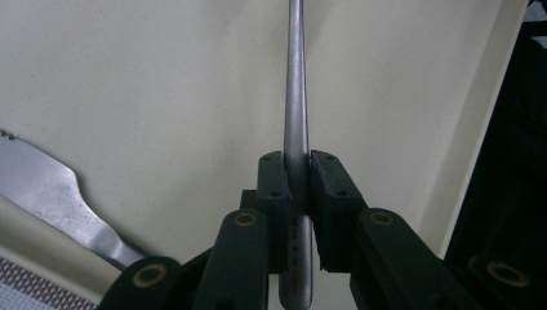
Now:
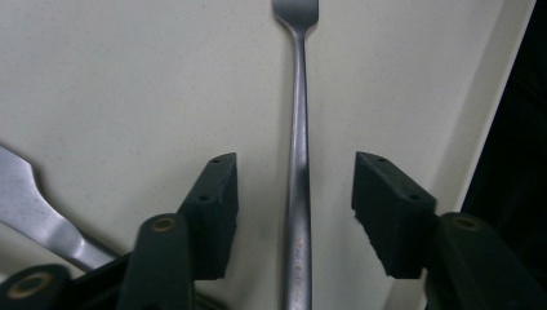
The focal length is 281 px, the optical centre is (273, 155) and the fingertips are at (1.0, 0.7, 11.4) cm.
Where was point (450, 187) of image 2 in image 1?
[447, 199]
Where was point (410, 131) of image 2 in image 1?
[410, 147]
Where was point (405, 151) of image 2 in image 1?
[406, 166]
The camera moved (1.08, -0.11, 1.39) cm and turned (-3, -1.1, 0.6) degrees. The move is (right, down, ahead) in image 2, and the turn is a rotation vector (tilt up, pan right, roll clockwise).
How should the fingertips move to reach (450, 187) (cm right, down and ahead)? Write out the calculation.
Match in image 1: (447, 199)
Lens distortion: small
Without the rotation = (447, 199) rotated by (3, 1.1, -0.6) degrees = (454, 183)
Shift in x = 454 - 450 = 4 px, too small to triangulate
Depth by eye: about 13.3 cm
Right of the camera = (x - centre x) * depth / focal length = (450 - 273) * 13.3 / 281 = 8.4 cm
Down from the camera = (y - centre y) * depth / focal length = (187 - 155) * 13.3 / 281 = 1.5 cm
From the fingertips = (right, down, depth) - fingertips = (8.4, 1.5, 13.3) - (1.0, 0.7, 11.4) = (7.4, 0.8, 1.9) cm
Would the fingertips close on that exact spot? no
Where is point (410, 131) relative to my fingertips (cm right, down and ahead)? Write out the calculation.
Match in image 1: (410, 147)
Lens distortion: small
Without the rotation = (410, 147) rotated by (3, 1.1, -0.6) degrees = (417, 131)
Shift in x = 417 - 410 = 7 px, too small to triangulate
Depth by eye: about 14.3 cm
Right of the camera = (x - centre x) * depth / focal length = (410 - 273) * 14.3 / 281 = 7.0 cm
Down from the camera = (y - centre y) * depth / focal length = (131 - 155) * 14.3 / 281 = -1.2 cm
From the fingertips = (right, down, depth) - fingertips = (7.0, -1.2, 14.3) - (1.0, 0.7, 11.4) = (6.0, -1.9, 2.9) cm
Would the fingertips close on that exact spot? no
